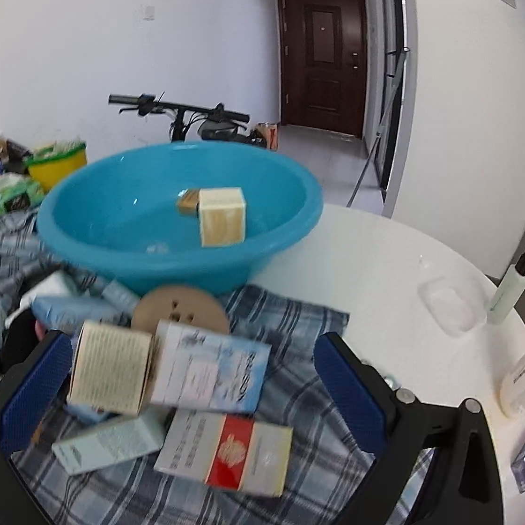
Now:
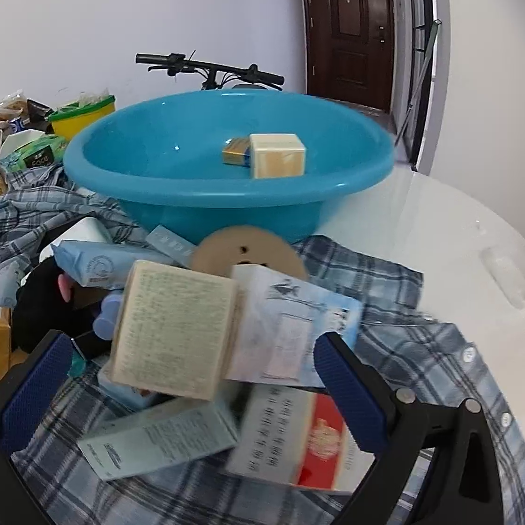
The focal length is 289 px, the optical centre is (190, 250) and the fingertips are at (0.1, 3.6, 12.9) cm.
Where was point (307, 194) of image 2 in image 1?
[229, 263]
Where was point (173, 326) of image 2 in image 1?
[109, 366]
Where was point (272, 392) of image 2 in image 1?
[189, 413]
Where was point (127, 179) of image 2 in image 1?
[83, 251]
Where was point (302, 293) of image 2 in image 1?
[210, 342]
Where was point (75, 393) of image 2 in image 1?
[50, 411]
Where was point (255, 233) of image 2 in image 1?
[186, 291]
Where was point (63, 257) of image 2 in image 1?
[38, 310]
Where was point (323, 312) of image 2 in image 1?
[229, 356]
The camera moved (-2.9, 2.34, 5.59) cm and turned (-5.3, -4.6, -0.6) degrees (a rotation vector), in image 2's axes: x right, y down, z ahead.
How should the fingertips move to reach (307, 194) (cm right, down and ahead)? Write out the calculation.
Same point in image 1: (229, 263)
Lens distortion: too large to triangulate
Estimated depth ≈ 15.5 cm
Right of the camera ≈ 6.8 cm
Down from the camera ≈ -3.3 cm
From the fingertips = (right, down, depth) - fingertips = (6.8, -3.3, 15.5) - (0.1, 3.6, 12.9) = (6.7, -6.9, 2.6) cm
Would closing now pinch that exact spot? no
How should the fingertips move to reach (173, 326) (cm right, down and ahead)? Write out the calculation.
Same point in image 1: (109, 366)
Lens distortion: too large to triangulate
Estimated depth ≈ 10.7 cm
Right of the camera = (x - centre x) × depth / focal length = (173 - 190) × 10.7 / 289 = -0.6 cm
Down from the camera = (y - centre y) × depth / focal length = (326 - 250) × 10.7 / 289 = 2.8 cm
From the fingertips = (right, down, depth) - fingertips = (-0.6, 2.8, 10.7) - (0.1, 3.6, 12.9) = (-0.7, -0.8, -2.2) cm
Would closing now pinch that exact spot? maybe
